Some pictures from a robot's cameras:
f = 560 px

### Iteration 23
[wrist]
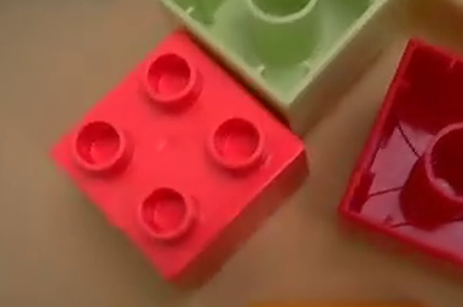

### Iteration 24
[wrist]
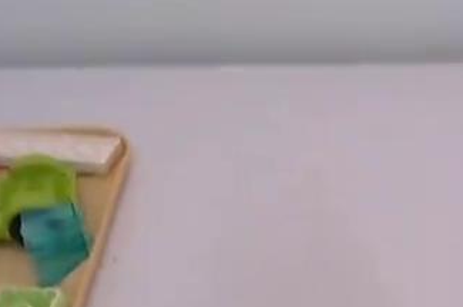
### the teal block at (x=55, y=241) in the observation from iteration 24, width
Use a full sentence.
The teal block at (x=55, y=241) in the observation from iteration 24 is roughly 33 mm across.

